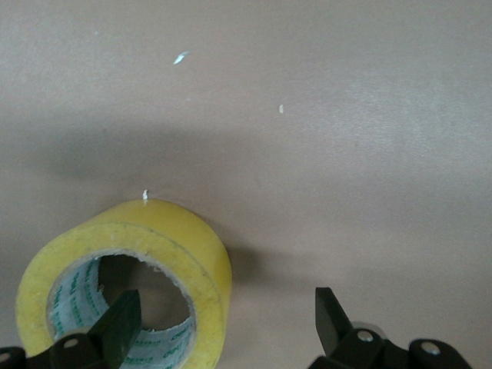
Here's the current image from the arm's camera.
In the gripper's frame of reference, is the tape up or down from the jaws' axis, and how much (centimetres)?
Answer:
0.2 centimeters down
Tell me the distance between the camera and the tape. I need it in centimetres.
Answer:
16.0 centimeters
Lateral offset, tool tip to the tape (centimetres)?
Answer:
9.1 centimeters to the left
